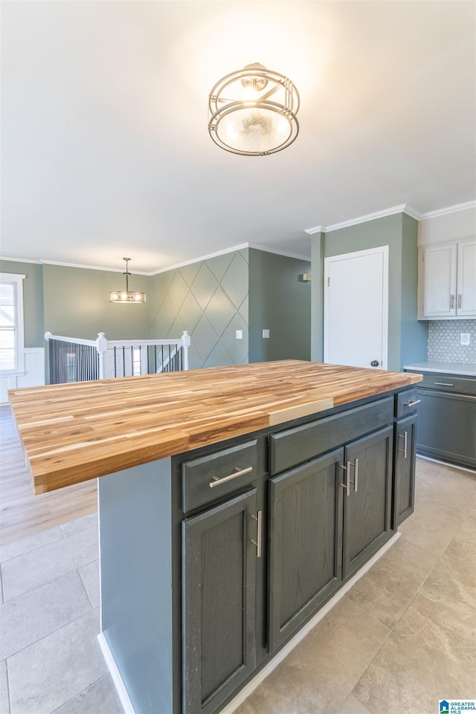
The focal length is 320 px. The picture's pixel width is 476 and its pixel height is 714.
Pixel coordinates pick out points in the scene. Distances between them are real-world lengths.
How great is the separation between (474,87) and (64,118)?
6.89 ft

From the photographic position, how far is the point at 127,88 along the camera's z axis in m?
1.54

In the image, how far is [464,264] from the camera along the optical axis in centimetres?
294

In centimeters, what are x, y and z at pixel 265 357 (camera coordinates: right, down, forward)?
(40, 0, 453)

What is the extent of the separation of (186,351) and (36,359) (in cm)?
316

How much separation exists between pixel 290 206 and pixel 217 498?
283 cm

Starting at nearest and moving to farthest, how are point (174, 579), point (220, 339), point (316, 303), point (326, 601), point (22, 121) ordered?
point (174, 579), point (326, 601), point (22, 121), point (316, 303), point (220, 339)

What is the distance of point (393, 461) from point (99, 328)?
17.7 feet

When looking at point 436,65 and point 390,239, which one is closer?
point 436,65

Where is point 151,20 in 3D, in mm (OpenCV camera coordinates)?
(-325, -1262, 1195)

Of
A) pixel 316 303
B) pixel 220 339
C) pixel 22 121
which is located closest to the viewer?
pixel 22 121

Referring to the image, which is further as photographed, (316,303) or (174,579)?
(316,303)

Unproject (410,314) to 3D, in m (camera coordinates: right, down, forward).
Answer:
(1.70, -0.42, 3.15)

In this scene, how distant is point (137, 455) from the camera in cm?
66

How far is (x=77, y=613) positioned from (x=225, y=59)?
251 cm

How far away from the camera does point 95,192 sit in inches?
106

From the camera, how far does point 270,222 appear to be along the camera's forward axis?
3443 millimetres

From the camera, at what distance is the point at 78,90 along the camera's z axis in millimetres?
1547

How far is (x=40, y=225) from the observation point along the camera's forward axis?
11.6 ft

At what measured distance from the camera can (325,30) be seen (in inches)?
48.9

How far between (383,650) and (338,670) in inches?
8.5

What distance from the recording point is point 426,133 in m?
1.88

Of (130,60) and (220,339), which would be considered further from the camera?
(220,339)
